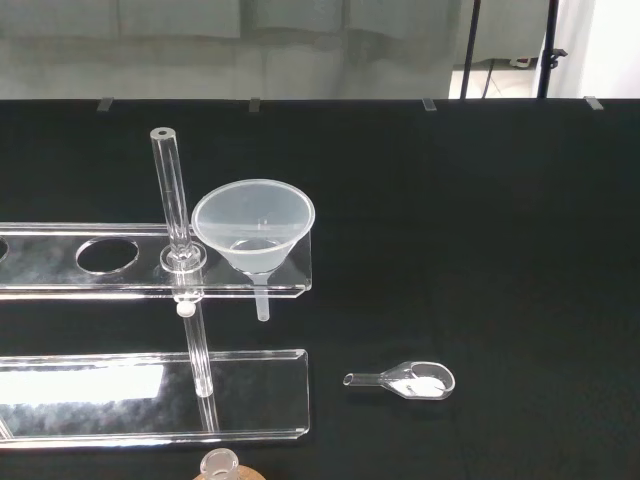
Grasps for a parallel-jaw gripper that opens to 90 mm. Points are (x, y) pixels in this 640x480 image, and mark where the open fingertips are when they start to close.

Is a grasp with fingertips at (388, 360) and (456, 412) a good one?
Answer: Yes

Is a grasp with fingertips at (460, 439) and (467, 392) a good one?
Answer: No

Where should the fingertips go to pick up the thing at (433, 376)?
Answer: [[415, 400], [421, 357]]

